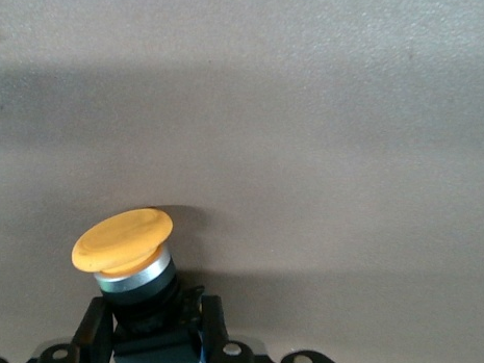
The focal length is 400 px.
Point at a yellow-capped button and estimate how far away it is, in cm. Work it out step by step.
Position in the image: (121, 244)
Edges: (73, 265), (172, 225)
Span in pixels = √((172 − 73)² + (265 − 225)²) = 107 px
Real span ≈ 3.8 cm
Distance from the camera = focal length × real span ÷ span in pixels = 400 × 3.8 ÷ 107 = 14.2 cm
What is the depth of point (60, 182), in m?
0.167
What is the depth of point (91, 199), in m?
0.167
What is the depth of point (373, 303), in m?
0.164
